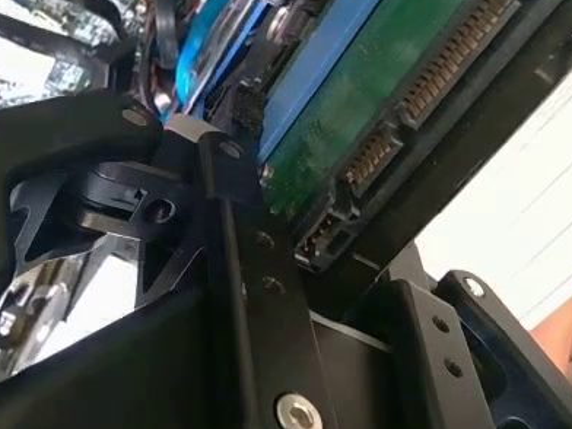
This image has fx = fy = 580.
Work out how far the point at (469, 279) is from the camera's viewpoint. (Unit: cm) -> Approx. 12.3 centimetres
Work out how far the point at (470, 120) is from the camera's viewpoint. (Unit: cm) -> Approx. 9.4 centimetres
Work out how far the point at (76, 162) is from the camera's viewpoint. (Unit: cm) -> Approx. 9.1 centimetres
